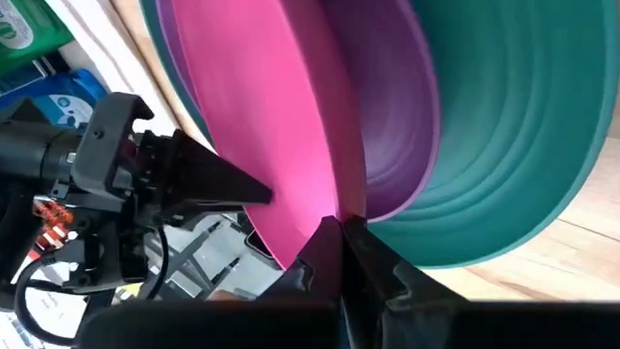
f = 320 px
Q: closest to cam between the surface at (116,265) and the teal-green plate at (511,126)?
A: The teal-green plate at (511,126) is closer to the camera.
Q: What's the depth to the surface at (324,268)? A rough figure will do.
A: Depth: 3 inches.
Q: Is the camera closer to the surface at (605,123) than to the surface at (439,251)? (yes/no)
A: yes
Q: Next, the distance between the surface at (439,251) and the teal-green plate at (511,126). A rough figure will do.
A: It's about 3 inches.
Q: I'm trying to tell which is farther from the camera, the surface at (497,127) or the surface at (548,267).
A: the surface at (548,267)
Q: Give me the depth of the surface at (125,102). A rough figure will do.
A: 7 inches, roughly.
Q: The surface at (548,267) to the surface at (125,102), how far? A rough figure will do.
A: Close to 11 inches.
